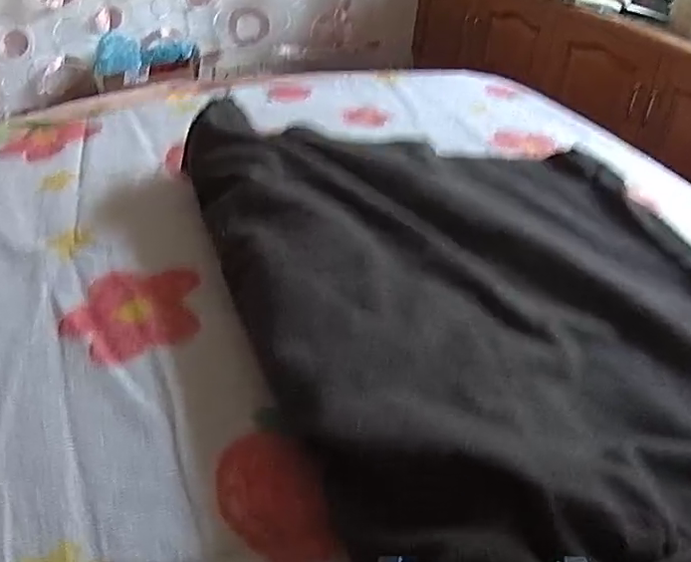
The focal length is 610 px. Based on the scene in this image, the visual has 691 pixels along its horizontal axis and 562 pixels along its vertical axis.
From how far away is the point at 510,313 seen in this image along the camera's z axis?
7.58 inches

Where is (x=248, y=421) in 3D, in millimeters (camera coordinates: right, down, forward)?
(-28, 38, 168)

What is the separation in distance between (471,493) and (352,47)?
2.139 metres

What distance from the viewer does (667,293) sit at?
0.216 metres

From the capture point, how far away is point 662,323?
0.192m

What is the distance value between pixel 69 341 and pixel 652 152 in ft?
4.736

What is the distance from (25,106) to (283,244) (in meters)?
1.941

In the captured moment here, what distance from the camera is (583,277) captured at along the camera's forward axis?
21.1 centimetres

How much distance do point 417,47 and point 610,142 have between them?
193.3cm

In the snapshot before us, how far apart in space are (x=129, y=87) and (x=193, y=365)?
1.697 meters

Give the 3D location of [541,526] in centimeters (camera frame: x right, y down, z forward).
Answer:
(4.2, 5.3, 12.2)

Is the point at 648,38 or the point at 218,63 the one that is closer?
the point at 648,38

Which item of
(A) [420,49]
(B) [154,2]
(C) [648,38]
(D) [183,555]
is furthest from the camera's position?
(A) [420,49]

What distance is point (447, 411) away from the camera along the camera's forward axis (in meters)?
0.151

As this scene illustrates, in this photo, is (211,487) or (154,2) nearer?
(211,487)

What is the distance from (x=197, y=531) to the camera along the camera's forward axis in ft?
0.453

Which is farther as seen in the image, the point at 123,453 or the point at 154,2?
the point at 154,2

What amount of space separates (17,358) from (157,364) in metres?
0.054

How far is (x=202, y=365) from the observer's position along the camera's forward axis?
187 mm

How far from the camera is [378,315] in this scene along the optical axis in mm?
184

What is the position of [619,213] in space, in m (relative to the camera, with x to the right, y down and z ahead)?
(0.126, -0.036, 0.271)

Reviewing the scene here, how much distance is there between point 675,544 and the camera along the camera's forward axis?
0.123 metres

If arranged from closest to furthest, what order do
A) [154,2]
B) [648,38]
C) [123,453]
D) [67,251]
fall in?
[123,453] < [67,251] < [648,38] < [154,2]
